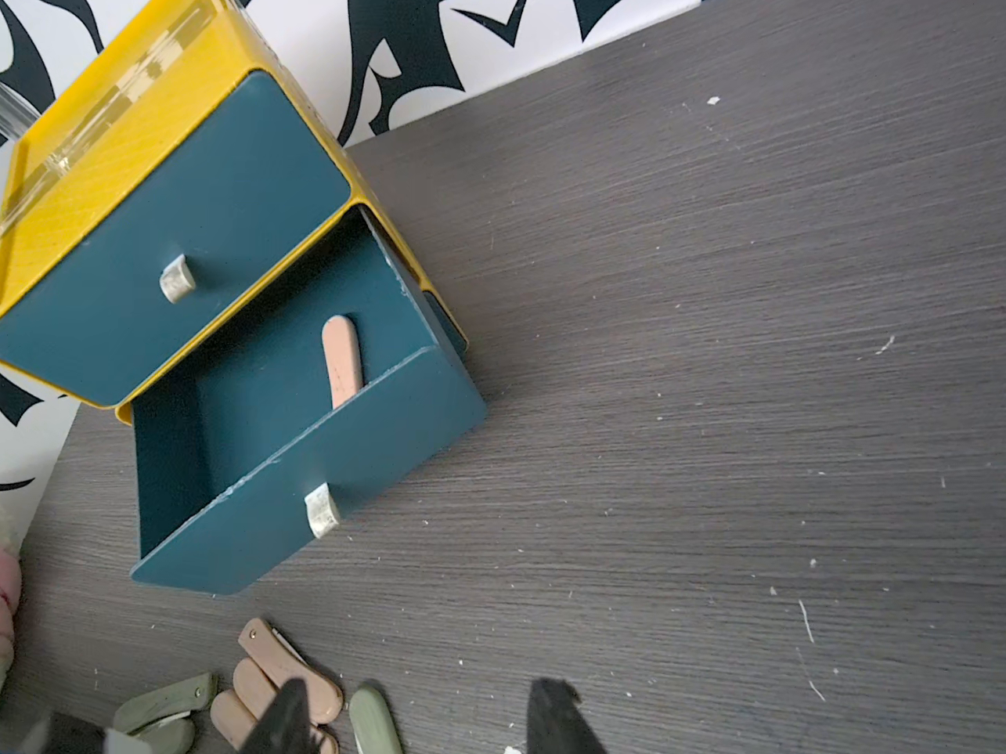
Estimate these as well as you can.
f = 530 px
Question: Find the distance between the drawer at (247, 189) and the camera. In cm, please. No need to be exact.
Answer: The depth of the drawer at (247, 189) is 24cm.

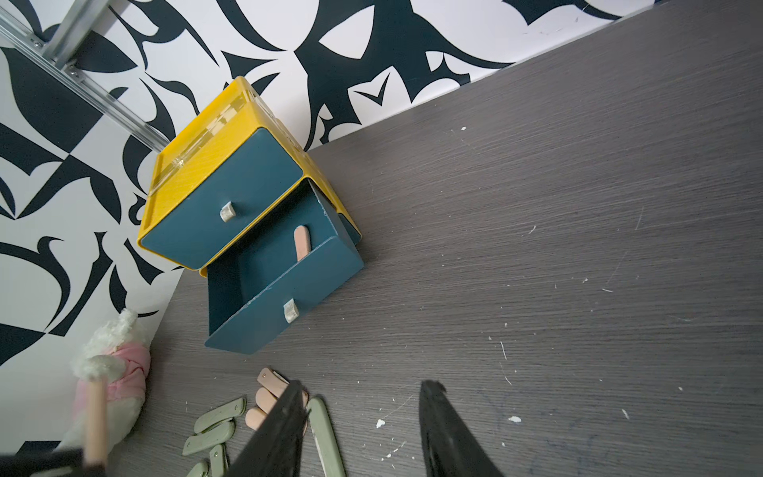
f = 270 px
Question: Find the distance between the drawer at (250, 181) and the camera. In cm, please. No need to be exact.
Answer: The depth of the drawer at (250, 181) is 30cm.

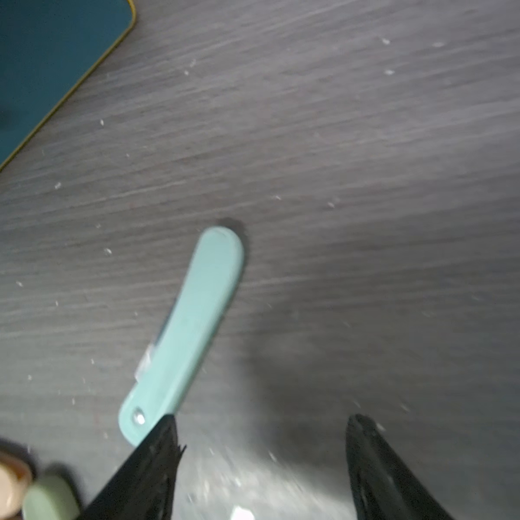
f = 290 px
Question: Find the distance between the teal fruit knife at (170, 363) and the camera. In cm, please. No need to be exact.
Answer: The depth of the teal fruit knife at (170, 363) is 13cm.

